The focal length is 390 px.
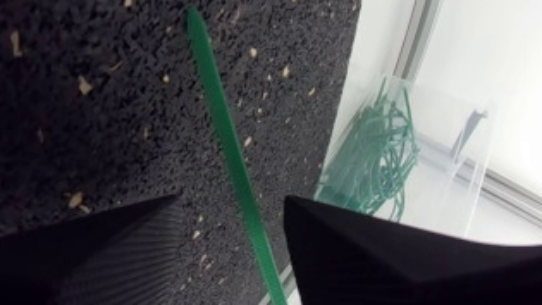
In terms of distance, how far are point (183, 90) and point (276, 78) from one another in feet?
0.214

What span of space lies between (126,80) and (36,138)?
27mm

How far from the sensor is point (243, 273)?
1.034 ft

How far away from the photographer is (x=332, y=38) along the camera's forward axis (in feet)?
0.706

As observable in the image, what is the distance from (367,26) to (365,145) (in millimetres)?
157

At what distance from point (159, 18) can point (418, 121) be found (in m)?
0.446

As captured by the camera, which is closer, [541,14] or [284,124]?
[284,124]

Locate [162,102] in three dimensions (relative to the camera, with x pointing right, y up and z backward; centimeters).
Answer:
(-3.1, 1.4, -10.7)

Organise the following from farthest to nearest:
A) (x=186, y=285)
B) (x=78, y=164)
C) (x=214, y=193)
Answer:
(x=186, y=285), (x=214, y=193), (x=78, y=164)

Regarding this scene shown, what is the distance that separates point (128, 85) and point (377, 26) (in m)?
0.344

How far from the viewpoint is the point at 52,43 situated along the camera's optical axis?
0.212ft

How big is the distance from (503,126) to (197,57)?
2.359 ft

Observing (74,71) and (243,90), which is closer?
(74,71)

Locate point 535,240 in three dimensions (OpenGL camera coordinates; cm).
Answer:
(56.5, -20.5, -68.3)

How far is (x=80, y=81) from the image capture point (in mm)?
76

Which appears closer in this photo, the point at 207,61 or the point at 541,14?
the point at 207,61

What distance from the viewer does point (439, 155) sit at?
43.6 centimetres

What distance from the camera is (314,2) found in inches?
6.49

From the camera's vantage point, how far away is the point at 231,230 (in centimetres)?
22.3

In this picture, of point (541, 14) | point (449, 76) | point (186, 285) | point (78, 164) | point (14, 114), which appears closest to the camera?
point (14, 114)

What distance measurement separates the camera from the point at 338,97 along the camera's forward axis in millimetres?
293

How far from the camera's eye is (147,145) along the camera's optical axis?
0.364 ft

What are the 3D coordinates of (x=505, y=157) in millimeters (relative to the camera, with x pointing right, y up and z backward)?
(477, -25, -698)
